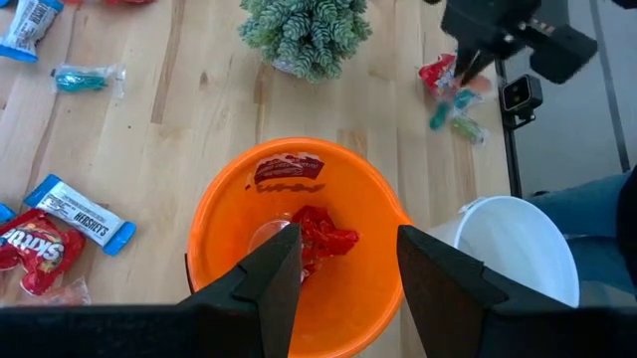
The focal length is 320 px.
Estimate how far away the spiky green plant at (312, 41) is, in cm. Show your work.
Physical size: about 12.3 cm
Opposite edges: (245, 41), (360, 41)
Size in pixels = 360 - 245 = 115 px
Distance from the camera = focal length * physical size / size in pixels = 320 * 12.3 / 115 = 34.2 cm
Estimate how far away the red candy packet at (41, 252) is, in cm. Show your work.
Physical size: about 6.5 cm
Opposite edges: (7, 224), (64, 270)
Size in pixels = sqrt((64 - 7)^2 + (270 - 224)^2) = 73 px
Distance from the camera = focal length * physical size / size in pixels = 320 * 6.5 / 73 = 28.5 cm
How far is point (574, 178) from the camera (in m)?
1.709
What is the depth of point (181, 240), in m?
0.336
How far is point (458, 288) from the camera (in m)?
0.068
